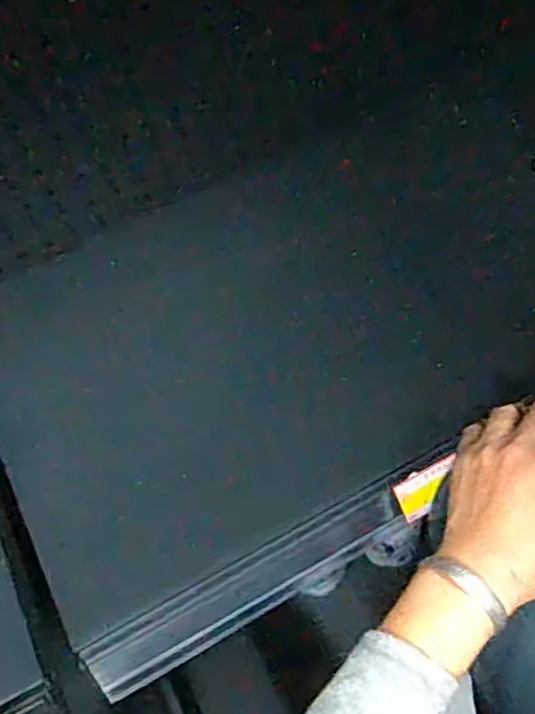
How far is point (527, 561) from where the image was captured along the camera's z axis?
16.10 inches

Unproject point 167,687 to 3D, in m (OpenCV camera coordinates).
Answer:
(-0.107, 0.362, 0.802)

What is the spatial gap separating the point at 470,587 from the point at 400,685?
67 millimetres

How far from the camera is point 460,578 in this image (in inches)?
15.97

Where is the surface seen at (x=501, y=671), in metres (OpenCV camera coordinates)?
(0.159, 0.214, 0.479)

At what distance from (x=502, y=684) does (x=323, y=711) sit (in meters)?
0.158

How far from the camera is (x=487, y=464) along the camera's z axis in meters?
0.440

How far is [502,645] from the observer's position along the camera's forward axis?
0.475 meters

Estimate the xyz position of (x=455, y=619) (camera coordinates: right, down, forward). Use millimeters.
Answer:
(108, 151, 406)

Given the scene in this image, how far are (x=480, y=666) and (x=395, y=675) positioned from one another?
0.134 meters

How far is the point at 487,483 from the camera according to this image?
433 millimetres

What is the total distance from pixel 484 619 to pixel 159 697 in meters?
0.511

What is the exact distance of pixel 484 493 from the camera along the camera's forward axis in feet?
1.416

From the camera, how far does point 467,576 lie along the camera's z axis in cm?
40.6

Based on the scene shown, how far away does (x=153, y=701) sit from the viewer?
0.793 m

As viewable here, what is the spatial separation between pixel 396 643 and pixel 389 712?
0.118 ft

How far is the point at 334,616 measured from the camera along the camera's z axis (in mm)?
769
